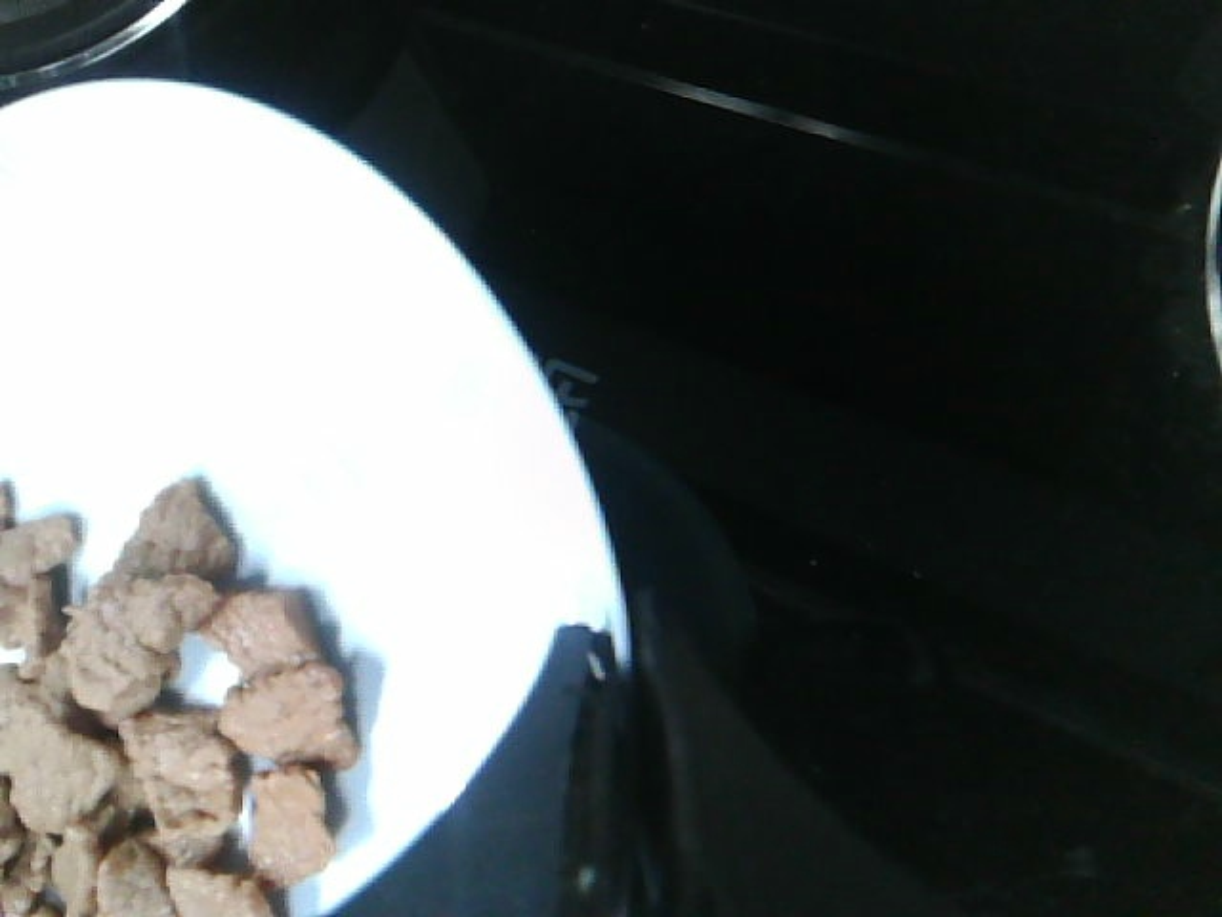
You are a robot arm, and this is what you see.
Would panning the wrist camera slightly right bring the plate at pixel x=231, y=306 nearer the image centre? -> No.
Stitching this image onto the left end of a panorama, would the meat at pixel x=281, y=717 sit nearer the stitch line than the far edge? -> No.
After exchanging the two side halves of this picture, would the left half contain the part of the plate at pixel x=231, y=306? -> No.
